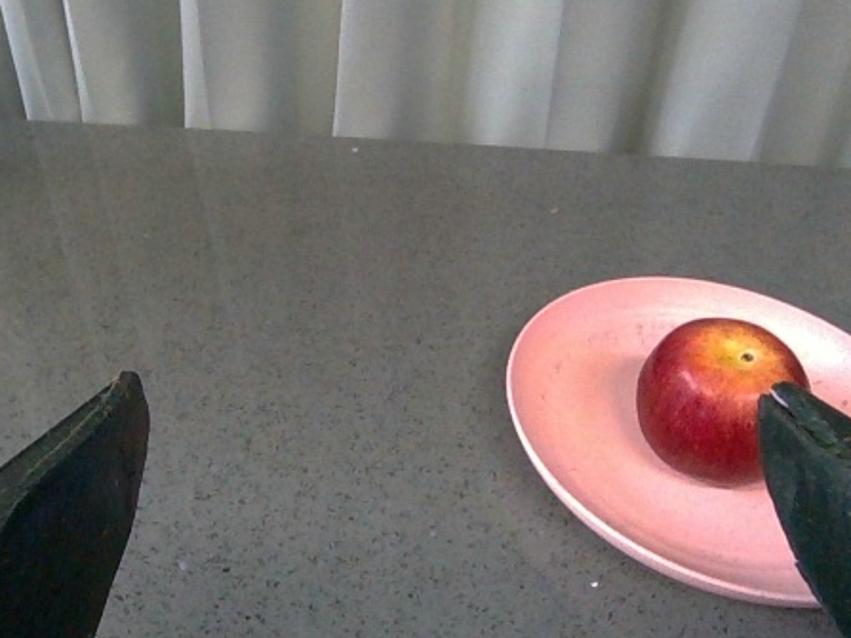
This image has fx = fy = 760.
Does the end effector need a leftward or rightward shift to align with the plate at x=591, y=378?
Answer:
Right
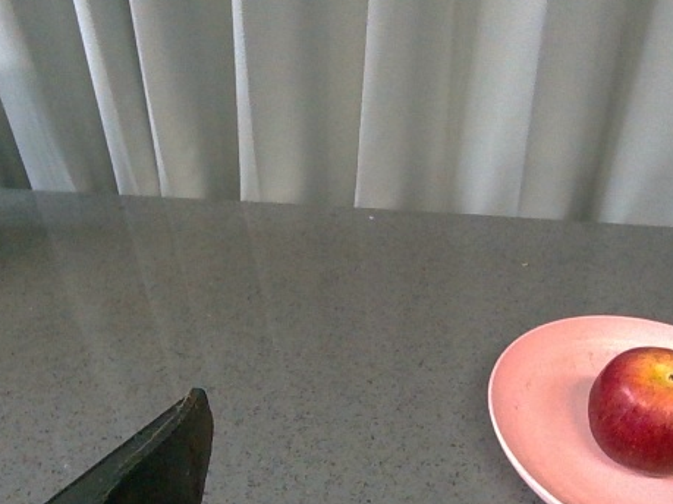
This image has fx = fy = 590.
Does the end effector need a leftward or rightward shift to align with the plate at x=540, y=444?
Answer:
Right
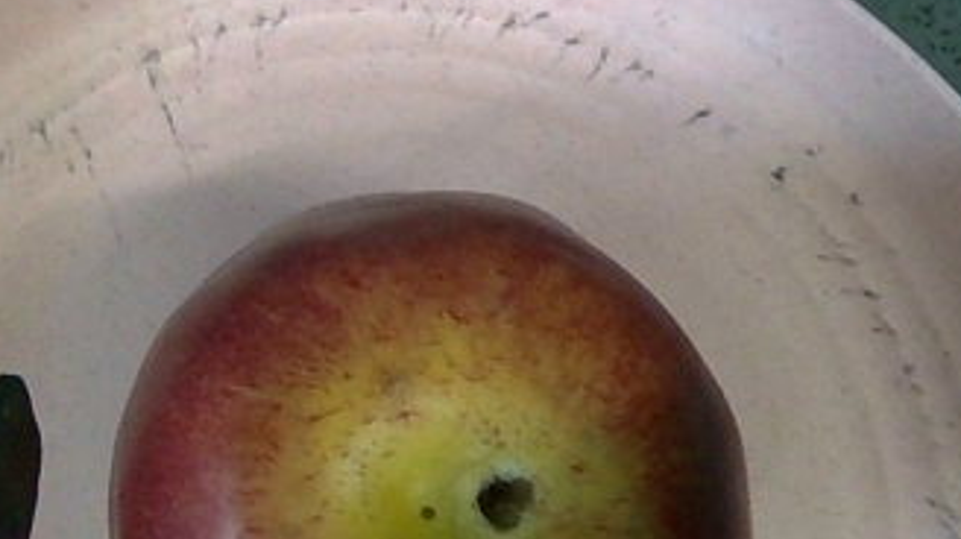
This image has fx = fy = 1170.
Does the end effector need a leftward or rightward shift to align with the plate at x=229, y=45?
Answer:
Left
